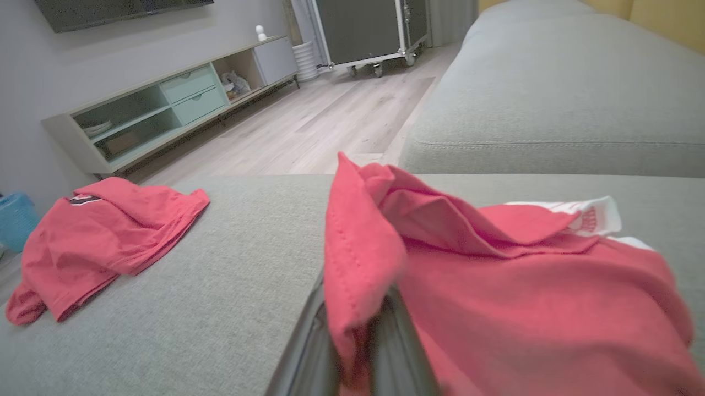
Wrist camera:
<question>Which is the more faraway one, point column 149, row 252 or point column 52, row 100?</question>
<answer>Point column 52, row 100</answer>
<question>Which is the more faraway one, point column 375, row 23 or point column 459, row 264?</question>
<answer>Point column 375, row 23</answer>
<question>Which is the more faraway one, point column 103, row 123 or point column 75, row 231?</question>
<answer>Point column 103, row 123</answer>
<question>Looking at this photo, what's the depth of point column 183, row 236? No need to be exact.</question>
<answer>32 centimeters</answer>
